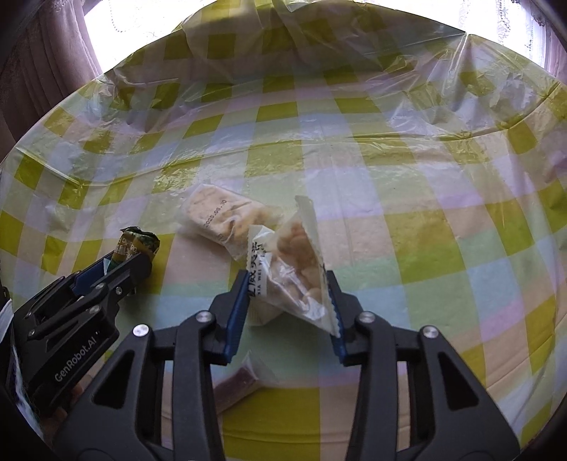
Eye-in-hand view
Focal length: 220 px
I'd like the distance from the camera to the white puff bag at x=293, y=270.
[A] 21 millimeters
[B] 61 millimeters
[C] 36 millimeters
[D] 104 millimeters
D
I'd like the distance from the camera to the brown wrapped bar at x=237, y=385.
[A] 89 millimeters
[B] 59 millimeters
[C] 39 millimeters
A
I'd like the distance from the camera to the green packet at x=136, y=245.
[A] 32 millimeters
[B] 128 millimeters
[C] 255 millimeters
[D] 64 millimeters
B
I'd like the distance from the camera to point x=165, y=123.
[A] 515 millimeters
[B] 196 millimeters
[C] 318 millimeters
C
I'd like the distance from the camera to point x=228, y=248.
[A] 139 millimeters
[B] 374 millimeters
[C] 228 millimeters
A
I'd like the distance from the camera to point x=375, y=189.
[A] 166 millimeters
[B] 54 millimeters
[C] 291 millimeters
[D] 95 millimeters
A
